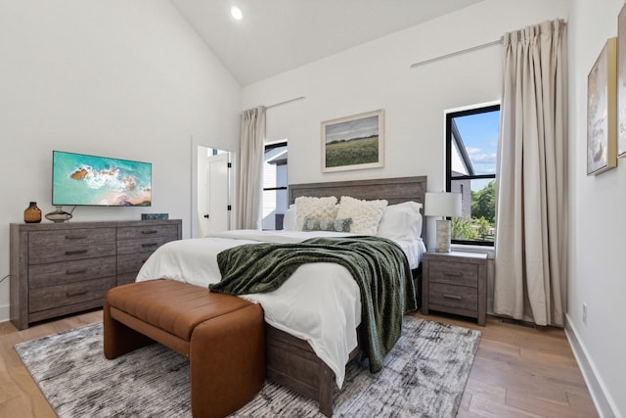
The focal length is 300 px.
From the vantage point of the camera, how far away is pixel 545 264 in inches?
101

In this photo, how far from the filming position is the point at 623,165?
4.21ft

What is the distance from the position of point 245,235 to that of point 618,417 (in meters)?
2.45

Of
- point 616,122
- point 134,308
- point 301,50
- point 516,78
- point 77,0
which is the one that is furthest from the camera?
point 301,50

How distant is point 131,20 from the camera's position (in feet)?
12.1

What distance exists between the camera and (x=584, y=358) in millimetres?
1843

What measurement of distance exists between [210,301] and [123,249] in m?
2.11

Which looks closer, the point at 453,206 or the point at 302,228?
the point at 453,206

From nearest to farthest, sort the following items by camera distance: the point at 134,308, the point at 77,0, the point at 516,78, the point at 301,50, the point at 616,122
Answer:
the point at 616,122 < the point at 134,308 < the point at 516,78 < the point at 77,0 < the point at 301,50

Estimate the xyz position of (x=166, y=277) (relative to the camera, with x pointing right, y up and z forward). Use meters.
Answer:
(-1.14, -0.54, 2.36)

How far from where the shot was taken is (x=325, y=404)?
148 centimetres

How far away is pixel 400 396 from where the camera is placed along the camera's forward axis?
5.34 feet

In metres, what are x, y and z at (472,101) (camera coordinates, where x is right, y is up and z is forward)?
(1.63, 1.10, 3.08)

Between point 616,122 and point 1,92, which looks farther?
point 1,92

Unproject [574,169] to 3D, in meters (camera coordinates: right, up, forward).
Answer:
(2.01, 0.30, 2.31)

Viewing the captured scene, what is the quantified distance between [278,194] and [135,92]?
2374 millimetres

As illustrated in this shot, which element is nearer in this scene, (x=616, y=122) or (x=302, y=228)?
(x=616, y=122)

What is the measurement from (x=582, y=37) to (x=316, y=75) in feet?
9.52

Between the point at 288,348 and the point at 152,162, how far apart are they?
3.30 meters

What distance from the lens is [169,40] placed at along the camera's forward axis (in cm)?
408

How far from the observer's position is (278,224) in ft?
16.2

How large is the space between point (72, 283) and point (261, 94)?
11.6 ft

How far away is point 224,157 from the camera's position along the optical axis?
5.22m
